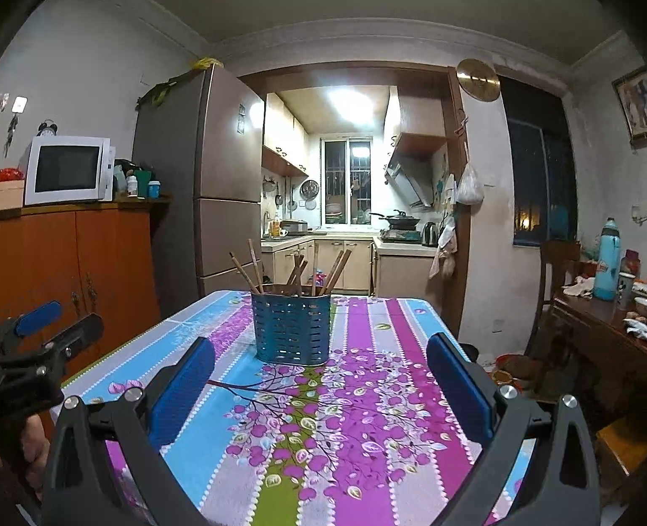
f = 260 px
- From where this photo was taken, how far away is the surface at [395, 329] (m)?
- 0.622 m
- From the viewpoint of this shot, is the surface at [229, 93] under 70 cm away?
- no
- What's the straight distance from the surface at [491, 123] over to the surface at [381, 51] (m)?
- 0.910 m
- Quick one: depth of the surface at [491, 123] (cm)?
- 129.0 cm
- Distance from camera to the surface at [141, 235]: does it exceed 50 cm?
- yes
